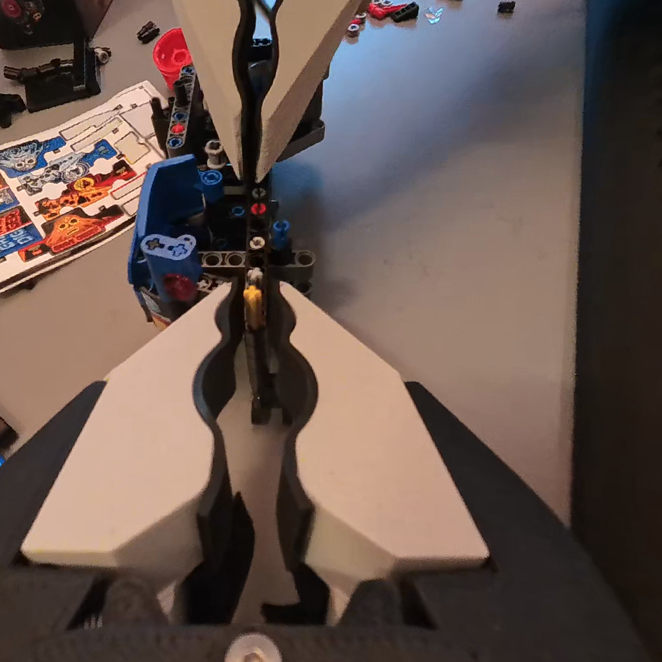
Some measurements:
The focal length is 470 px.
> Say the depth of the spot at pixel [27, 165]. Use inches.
Approximately 9.7in.
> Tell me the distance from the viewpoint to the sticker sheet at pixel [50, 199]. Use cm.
Estimated at 23.5cm.
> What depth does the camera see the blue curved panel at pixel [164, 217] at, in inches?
6.1in or so.
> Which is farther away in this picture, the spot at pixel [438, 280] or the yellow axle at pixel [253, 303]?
The spot at pixel [438, 280], it's more distant.
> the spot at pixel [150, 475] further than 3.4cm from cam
yes
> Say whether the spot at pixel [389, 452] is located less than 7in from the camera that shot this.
yes
